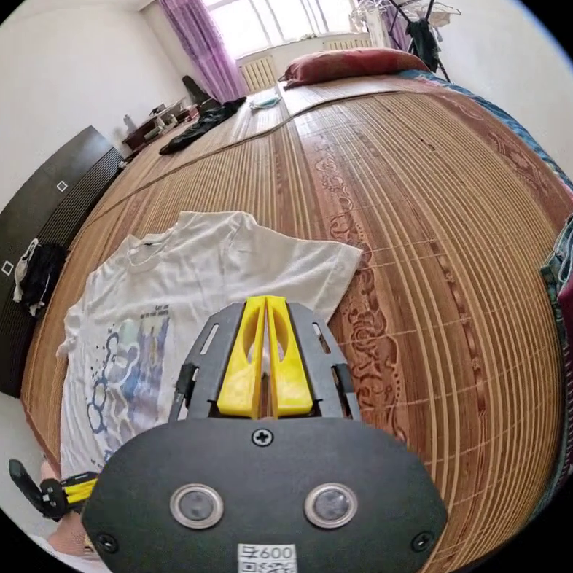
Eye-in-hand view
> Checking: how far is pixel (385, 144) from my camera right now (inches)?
Around 12.2 inches.
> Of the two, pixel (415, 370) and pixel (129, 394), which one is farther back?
Pixel (129, 394).
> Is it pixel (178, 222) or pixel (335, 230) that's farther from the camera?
Pixel (178, 222).
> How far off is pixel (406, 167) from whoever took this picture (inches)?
Around 10.7 inches.
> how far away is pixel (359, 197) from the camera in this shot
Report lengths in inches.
Around 10.8 inches.
